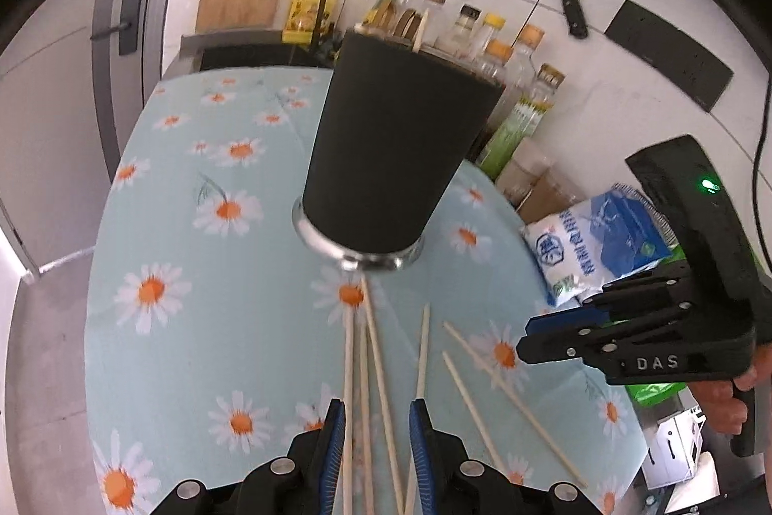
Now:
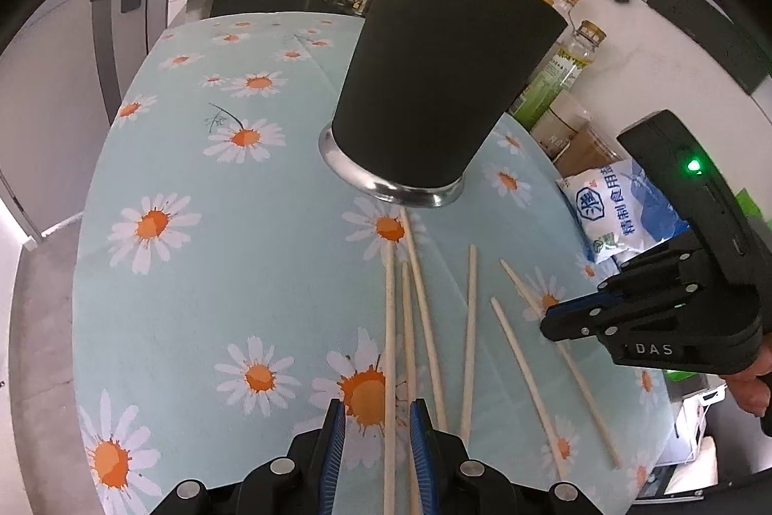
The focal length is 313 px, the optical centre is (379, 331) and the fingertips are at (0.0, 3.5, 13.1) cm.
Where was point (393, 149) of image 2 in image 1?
[352, 223]
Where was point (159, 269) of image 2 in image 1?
[158, 330]
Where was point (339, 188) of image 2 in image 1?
[308, 259]
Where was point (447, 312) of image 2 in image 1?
[399, 367]
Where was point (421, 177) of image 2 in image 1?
[380, 245]
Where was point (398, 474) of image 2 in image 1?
[355, 503]
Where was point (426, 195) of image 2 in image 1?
[386, 260]
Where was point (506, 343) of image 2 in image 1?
[456, 392]
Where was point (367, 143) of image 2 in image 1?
[332, 216]
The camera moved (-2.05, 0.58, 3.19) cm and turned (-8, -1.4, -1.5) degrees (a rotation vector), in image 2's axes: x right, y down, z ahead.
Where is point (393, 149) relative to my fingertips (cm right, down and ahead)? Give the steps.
Match in image 1: (352, 223)
Lens distortion: too large to triangulate
Depth ≈ 16.9 cm
Right of the camera ≈ 0.9 cm
Down from the camera ≈ -11.1 cm
Offset = (right, down, depth) - fingertips = (0.9, -11.1, 16.9) - (0.0, 3.5, 13.1) = (0.9, -14.6, 3.8) cm
Between the fingers? no
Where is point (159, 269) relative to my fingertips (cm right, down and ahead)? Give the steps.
Match in image 1: (158, 330)
Lens distortion: too large to triangulate
Depth ≈ 13.5 cm
Right of the camera ≈ -11.8 cm
Down from the camera ≈ -3.3 cm
Offset = (right, down, depth) - fingertips = (-11.8, -3.3, 13.5) - (0.0, 3.5, 13.1) = (-11.8, -6.8, 0.4) cm
Between the fingers? no
